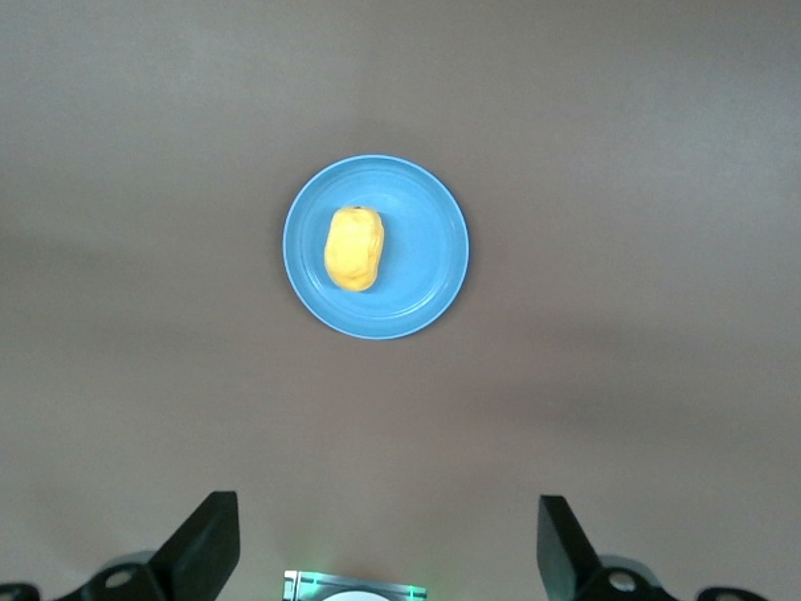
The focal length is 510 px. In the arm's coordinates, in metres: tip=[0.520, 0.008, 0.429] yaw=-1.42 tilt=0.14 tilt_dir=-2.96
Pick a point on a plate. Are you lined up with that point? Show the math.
Plate: pixel (425, 248)
Spot straight below the gripper: (411, 276)
Error right in the picture ≈ 0.017 m
Error up in the picture ≈ 0.031 m
Picture right, in the arm's axes = (cos(yaw), sin(yaw)) = (cos(-1.42), sin(-1.42)) = (0.150, -0.989)
Picture up, in the arm's axes = (-sin(yaw), cos(yaw)) = (0.989, 0.150)
Move = error right × picture right + error up × picture up = 0.017 × (0.150, -0.989) + 0.031 × (0.989, 0.150) = (0.033, -0.012) m
New position = tip + move = (0.520, 0.008) + (0.033, -0.012) = (0.553, -0.004) m
Length of the move = √(0.033² + (-0.012)²) = 0.035 m
Lined up (within 0.02 m)? 0.035 ≥ 0.02, so no
